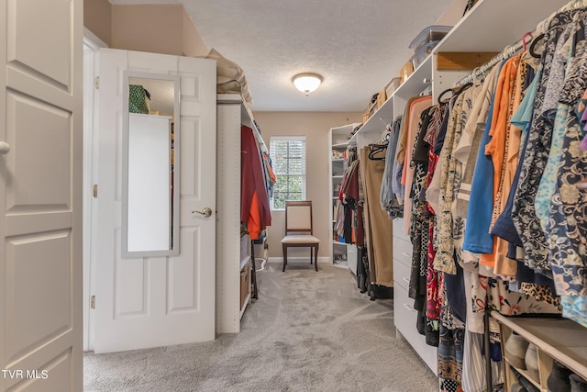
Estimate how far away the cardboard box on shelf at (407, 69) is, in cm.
192.7
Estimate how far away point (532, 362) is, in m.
0.909
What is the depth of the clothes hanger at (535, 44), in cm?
80.1
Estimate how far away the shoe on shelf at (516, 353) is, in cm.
97.0
